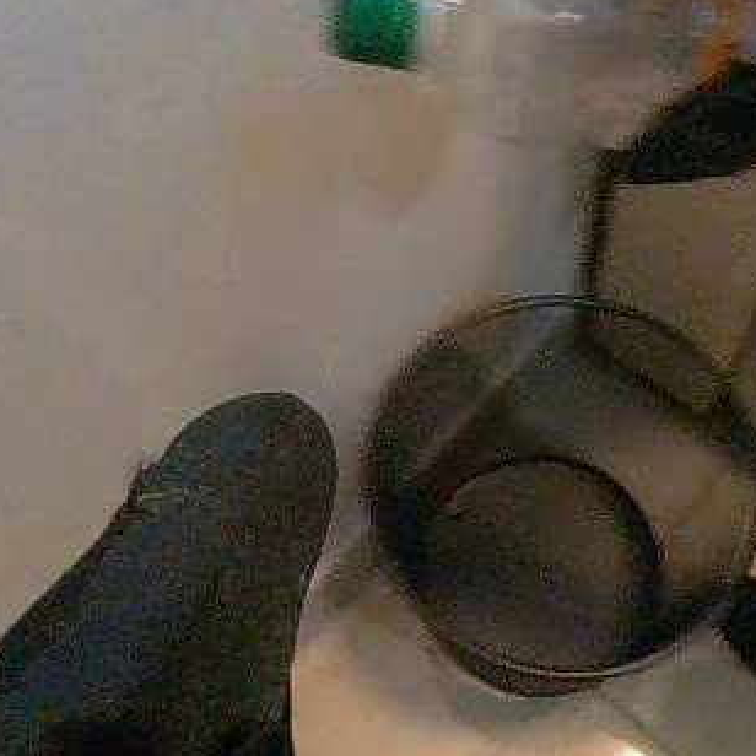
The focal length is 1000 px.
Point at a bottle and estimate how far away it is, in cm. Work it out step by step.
Pixel: (580, 30)
Endpoints: (333, 23), (732, 44)
Apparent size = sqrt((732 - 333)**2 + (44 - 23)**2) = 400 px
True size ~ 10.1 cm
Depth = focal length * true size / apparent size = 1000 * 10.1 / 400 = 25.2 cm
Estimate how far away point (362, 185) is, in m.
0.46
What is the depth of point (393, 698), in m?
0.79
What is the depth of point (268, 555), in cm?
8.1
